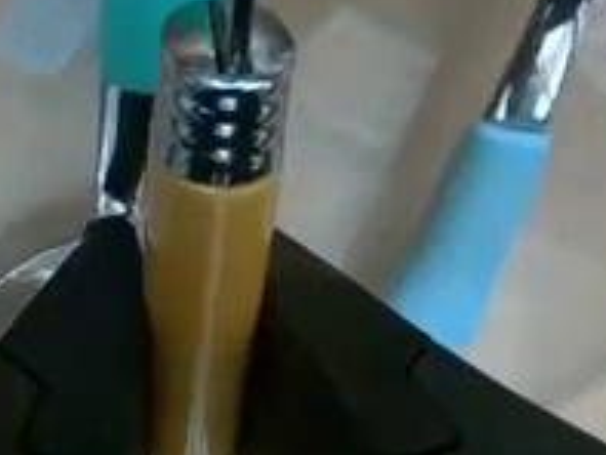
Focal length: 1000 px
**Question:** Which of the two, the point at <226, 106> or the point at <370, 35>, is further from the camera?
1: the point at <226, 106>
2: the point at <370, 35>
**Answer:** 2

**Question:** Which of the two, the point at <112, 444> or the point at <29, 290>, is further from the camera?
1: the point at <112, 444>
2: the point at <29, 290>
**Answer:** 2

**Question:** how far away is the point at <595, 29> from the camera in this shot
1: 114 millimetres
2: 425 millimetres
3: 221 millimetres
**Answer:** 1

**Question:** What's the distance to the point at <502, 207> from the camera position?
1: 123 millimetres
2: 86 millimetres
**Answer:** 1

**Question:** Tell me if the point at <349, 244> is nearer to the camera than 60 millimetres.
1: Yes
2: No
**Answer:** 2

